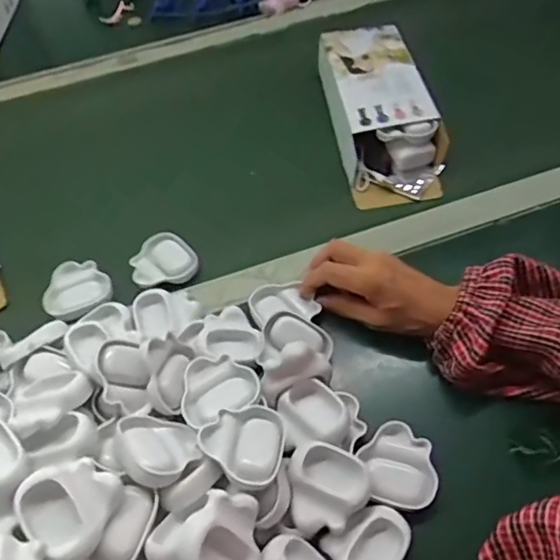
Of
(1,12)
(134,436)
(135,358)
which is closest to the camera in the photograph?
(134,436)

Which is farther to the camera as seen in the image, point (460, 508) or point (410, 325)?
point (460, 508)

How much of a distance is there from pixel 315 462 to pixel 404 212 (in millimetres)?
288

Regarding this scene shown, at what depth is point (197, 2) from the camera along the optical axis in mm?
875

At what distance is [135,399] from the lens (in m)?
0.442

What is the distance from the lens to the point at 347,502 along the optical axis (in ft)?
1.327

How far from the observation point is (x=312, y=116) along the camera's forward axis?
2.492 feet

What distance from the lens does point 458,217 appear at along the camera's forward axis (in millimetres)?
545

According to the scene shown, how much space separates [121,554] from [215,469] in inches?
3.23

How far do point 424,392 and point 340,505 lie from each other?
29.6 centimetres

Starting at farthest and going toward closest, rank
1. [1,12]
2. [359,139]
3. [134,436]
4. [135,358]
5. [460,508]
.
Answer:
[1,12], [460,508], [359,139], [135,358], [134,436]

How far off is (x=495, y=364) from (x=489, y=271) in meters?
0.075

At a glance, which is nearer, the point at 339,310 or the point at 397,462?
the point at 397,462

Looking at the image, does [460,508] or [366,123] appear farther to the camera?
[460,508]

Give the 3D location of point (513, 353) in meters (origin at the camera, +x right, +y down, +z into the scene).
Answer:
(0.185, 0.058, 0.443)

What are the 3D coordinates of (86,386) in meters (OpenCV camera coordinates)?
(-0.151, 0.083, 0.436)

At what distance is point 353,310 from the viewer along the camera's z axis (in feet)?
1.643

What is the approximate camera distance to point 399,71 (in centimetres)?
61.8

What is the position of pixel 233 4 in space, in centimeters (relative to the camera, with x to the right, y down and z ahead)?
(-6.9, -41.4, 83.9)

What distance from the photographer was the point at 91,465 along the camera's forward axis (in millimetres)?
381

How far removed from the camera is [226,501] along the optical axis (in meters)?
0.379

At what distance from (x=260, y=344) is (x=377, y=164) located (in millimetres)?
243

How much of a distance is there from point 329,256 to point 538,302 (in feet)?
0.579
